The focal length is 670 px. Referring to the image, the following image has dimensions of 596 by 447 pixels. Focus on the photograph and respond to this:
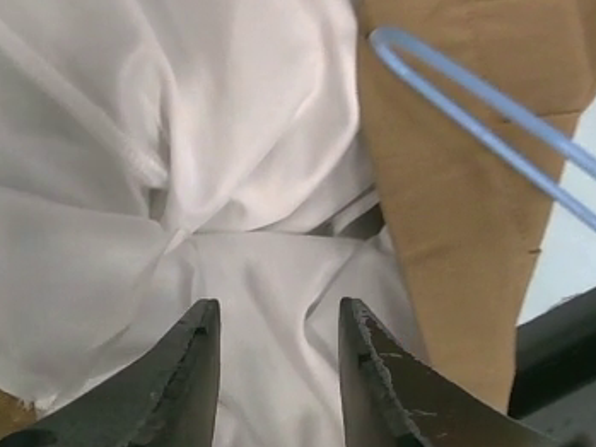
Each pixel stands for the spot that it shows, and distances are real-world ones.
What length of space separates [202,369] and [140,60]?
0.087 meters

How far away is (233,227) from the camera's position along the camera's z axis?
0.207 meters

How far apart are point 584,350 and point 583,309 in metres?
0.021

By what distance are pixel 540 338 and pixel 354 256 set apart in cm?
13.0

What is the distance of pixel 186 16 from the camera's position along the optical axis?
0.177 metres

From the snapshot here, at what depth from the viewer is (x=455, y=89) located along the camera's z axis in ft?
0.614

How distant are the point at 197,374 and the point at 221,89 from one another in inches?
3.71

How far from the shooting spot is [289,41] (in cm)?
18.8

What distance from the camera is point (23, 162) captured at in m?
0.165

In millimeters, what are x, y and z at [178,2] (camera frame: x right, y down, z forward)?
(-32, -58, 176)

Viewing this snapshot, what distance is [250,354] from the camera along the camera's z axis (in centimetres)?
21.5

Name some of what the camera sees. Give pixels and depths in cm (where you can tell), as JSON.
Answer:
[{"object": "puckered white cloth", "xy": [75, 127], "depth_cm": 17.1}, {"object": "blue wire hanger", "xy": [388, 41]}]

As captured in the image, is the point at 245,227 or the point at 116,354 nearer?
the point at 116,354

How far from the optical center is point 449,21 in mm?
184

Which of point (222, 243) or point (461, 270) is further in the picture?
point (222, 243)

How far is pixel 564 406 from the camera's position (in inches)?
12.10

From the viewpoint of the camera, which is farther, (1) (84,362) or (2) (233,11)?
(2) (233,11)

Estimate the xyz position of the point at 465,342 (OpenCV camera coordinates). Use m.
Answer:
(0.045, 0.032, 0.179)
